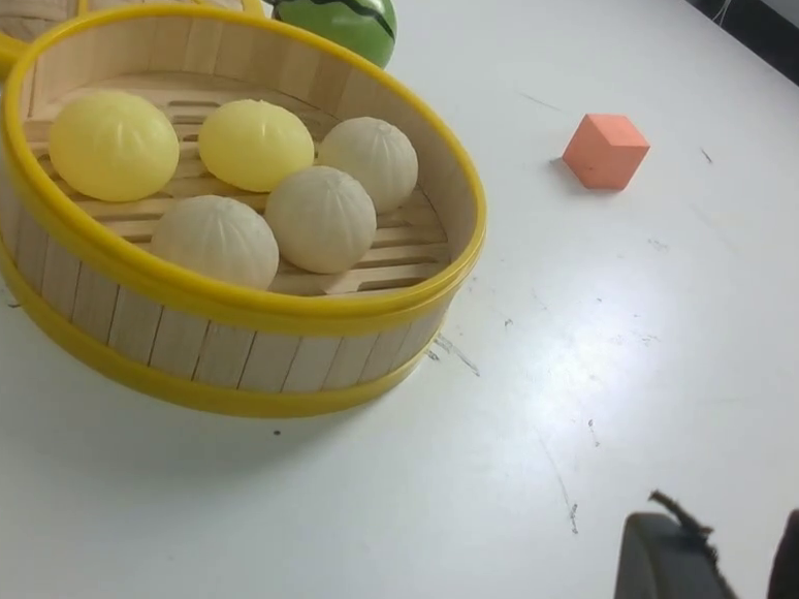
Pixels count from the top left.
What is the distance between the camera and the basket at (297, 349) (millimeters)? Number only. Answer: 370
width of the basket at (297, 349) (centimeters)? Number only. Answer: 19.6
